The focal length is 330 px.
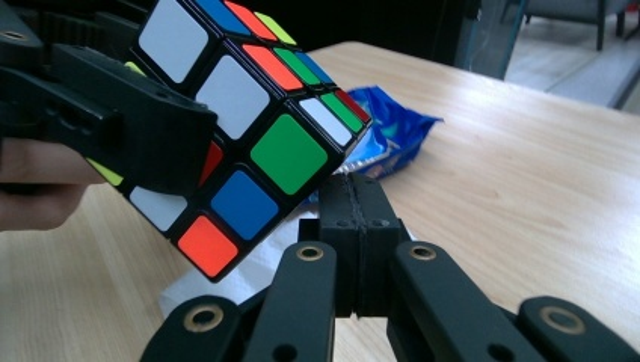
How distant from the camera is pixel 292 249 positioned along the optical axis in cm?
7.2

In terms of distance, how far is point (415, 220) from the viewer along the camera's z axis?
254 mm

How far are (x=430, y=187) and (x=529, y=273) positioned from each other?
99 mm

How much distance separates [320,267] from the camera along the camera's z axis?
0.07m

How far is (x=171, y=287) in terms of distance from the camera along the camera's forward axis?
0.705ft

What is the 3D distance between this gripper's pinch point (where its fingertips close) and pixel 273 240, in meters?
0.14

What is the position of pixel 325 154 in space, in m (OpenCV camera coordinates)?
(0.002, -0.007, 0.091)

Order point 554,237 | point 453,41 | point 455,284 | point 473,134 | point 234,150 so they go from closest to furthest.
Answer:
point 455,284 → point 234,150 → point 554,237 → point 473,134 → point 453,41

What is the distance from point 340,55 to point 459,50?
3.302 feet

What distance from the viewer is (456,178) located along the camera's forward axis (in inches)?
11.56

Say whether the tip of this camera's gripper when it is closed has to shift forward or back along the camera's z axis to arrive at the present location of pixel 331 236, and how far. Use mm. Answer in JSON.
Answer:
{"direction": "back", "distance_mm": 34}

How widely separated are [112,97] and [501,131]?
37.6 cm

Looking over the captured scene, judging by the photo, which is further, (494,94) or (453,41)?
(453,41)

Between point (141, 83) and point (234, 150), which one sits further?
point (234, 150)

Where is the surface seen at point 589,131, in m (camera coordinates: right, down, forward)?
(0.289, -0.052, 0.348)

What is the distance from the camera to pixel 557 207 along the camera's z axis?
0.854ft

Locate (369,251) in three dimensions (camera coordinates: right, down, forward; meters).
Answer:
(0.012, 0.017, 0.077)

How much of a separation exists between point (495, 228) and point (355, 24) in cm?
127.7

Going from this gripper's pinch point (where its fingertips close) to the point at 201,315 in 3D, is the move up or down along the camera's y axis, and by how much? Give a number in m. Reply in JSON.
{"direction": "down", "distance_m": 0.017}

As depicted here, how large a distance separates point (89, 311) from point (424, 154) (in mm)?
297

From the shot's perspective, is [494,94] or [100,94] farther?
[494,94]

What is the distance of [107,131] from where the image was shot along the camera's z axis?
0.07m

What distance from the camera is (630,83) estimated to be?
1.29 m

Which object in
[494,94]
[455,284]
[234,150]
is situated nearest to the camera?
[455,284]

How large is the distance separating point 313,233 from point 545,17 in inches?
133.80

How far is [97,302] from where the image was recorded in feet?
0.69

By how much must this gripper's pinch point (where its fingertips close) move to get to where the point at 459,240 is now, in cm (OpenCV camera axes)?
(9.3, 3.7, 12.5)
